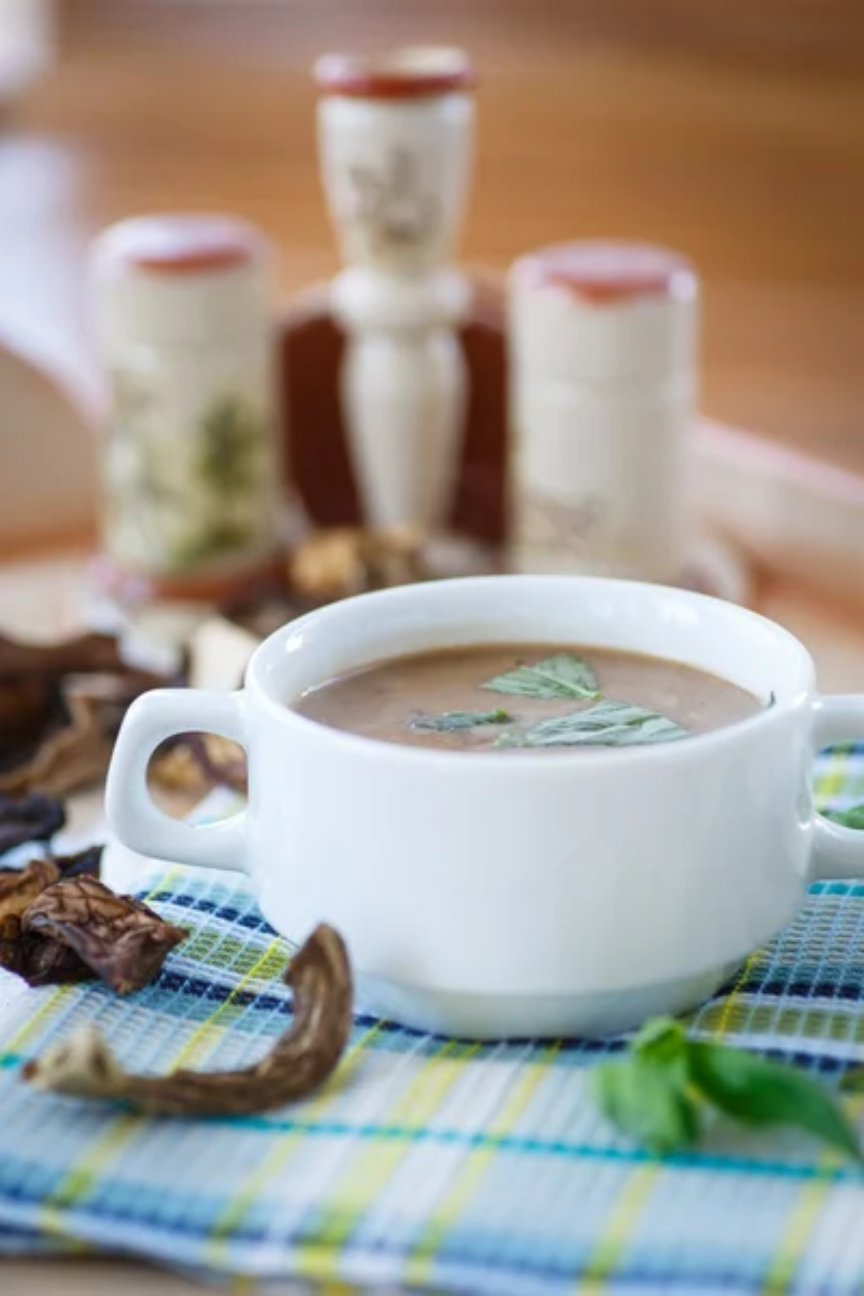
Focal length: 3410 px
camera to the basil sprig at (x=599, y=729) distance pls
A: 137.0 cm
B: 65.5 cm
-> B
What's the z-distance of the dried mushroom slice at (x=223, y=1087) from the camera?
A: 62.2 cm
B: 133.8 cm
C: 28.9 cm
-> A
